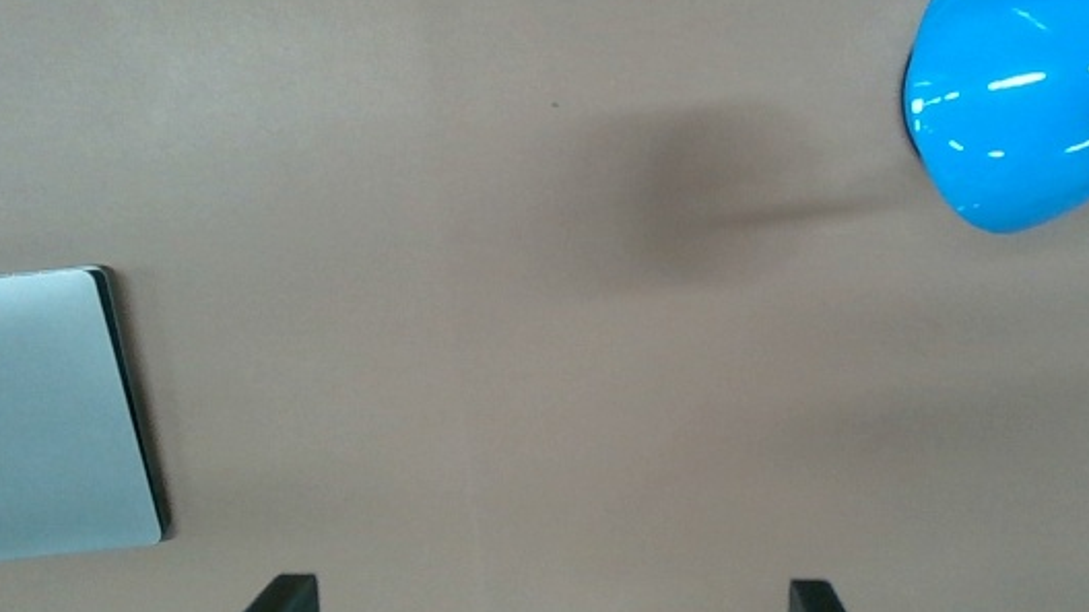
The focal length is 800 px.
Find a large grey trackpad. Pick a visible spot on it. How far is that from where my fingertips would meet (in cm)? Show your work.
Where the fingertips would meet: pixel (561, 596), depth ~ 16.4 cm
Large grey trackpad: pixel (52, 477), depth ~ 58.3 cm
Forward = object depth - fingertip depth = 58.3 - 16.4 = 41.9 cm
Right of the fingertips ~ -40.3 cm
Down from the fingertips ~ 6.6 cm
Total distance = sqrt(forward**2 + right**2 + down**2) = sqrt(41.9**2 + (-40.3)**2 + 6.6**2) = 58.5 cm
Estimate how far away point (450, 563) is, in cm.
61.1
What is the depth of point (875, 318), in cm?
58.1
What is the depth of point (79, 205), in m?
0.555
